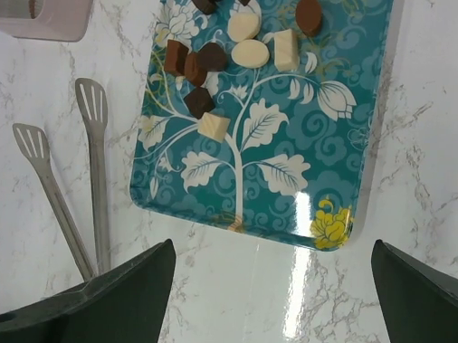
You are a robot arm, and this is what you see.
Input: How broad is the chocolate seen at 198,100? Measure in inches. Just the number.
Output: 1.1
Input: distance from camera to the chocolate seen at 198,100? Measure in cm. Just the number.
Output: 37.5
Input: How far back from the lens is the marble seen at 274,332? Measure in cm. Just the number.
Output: 35.0
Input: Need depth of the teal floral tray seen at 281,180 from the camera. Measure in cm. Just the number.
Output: 34.9
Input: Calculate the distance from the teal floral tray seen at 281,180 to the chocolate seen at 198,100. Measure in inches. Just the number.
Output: 4.9
